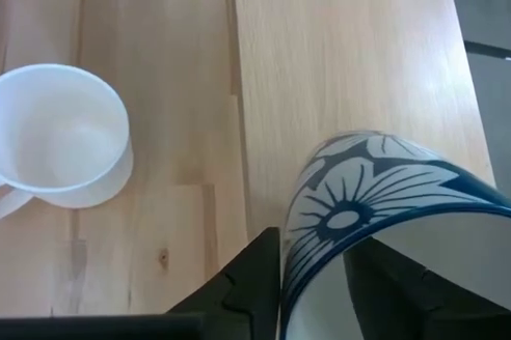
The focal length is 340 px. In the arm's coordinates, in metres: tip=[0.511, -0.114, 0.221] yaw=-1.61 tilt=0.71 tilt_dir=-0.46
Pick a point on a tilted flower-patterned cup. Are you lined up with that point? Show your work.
Tilted flower-patterned cup: pixel (394, 207)
Spot straight below the gripper: (320, 239)
Offset right in the picture ≈ 0.004 m
Offset up in the picture ≈ 0.004 m
Picture right, in the arm's axes = (cos(yaw), sin(yaw)) = (cos(-1.61), sin(-1.61)) = (-0.039, -0.999)
Picture up, in the arm's axes = (-sin(yaw), cos(yaw)) = (0.999, -0.039)
Move = offset right × picture right + offset up × picture up = 0.004 × (-0.039, -0.999) + 0.004 × (0.999, -0.039) = (0.004, -0.004) m
Target = tip + move = (0.511, -0.114) + (0.004, -0.004) = (0.515, -0.118) m
Length of the move = √(0.004² + (-0.004)²) = 0.006 m
Lined up (within 0.02 m)? 0.006 < 0.02, so yes
